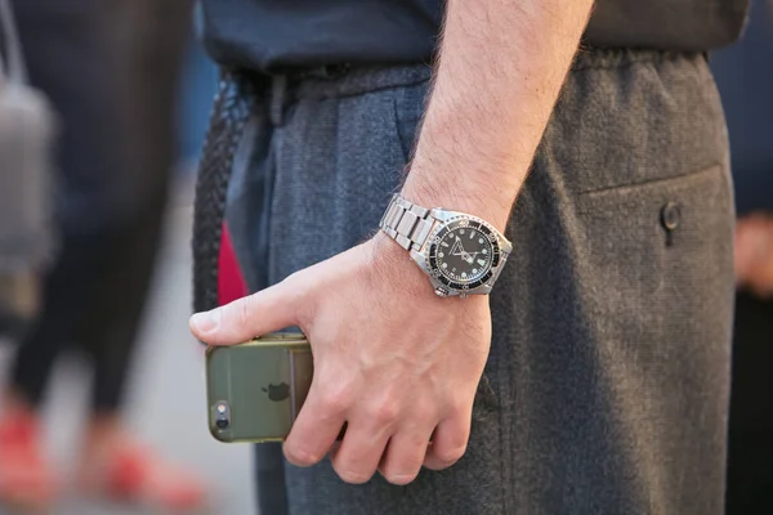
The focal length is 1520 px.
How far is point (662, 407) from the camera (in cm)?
98.3
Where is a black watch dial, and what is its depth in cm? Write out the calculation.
Location: (464, 254)
Endpoints: (439, 280), (490, 229)
Size in the image = sqrt((490 - 439)^2 + (280 - 229)^2) = 72 px
Real size: about 4.1 cm
Depth = focal length * real size / size in the image = 1520 * 4.1 / 72 = 86.6 cm
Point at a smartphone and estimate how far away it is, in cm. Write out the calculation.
Location: (258, 386)
Endpoints: (214, 437), (303, 335)
Size in the image = sqrt((303 - 214)^2 + (437 - 335)^2) = 135 px
Real size: about 8.2 cm
Depth = focal length * real size / size in the image = 1520 * 8.2 / 135 = 92.3 cm
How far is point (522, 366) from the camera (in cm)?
93.8
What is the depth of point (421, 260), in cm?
87.2
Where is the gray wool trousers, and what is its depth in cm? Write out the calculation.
Location: (558, 294)
Endpoints: (260, 89), (724, 421)
Size in the image = sqrt((724 - 260)^2 + (421 - 89)^2) = 571 px
Real size: about 35.8 cm
Depth = focal length * real size / size in the image = 1520 * 35.8 / 571 = 95.3 cm
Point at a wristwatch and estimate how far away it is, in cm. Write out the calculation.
Location: (448, 246)
Endpoints: (385, 211), (499, 274)
Size in the image = sqrt((499 - 385)^2 + (274 - 211)^2) = 130 px
Real size: about 7.4 cm
Depth = focal length * real size / size in the image = 1520 * 7.4 / 130 = 86.5 cm
